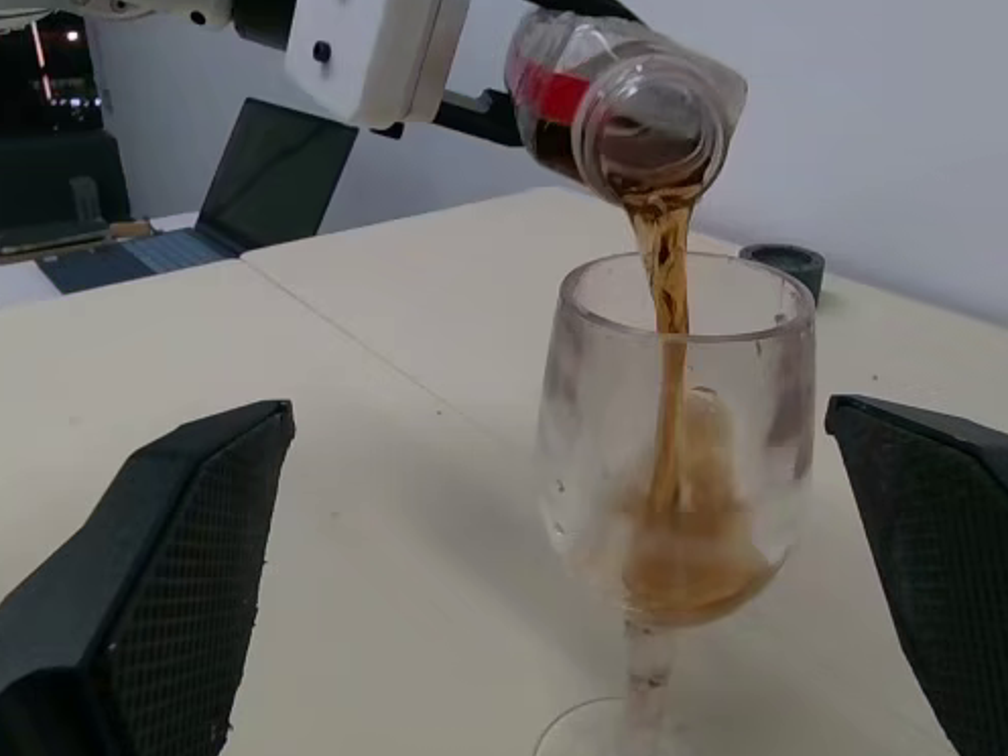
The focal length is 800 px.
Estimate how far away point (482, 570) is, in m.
0.338
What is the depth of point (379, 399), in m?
0.470
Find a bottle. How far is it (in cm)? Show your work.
Location: (628, 114)
Opposite edges: (578, 180), (652, 33)
Span in the image = sqrt((652 - 578)^2 + (180 - 33)^2) = 165 px
Real span: about 4.1 cm
Depth = focal length * real span / span in the image = 800 * 4.1 / 165 = 19.9 cm
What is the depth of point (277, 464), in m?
0.096
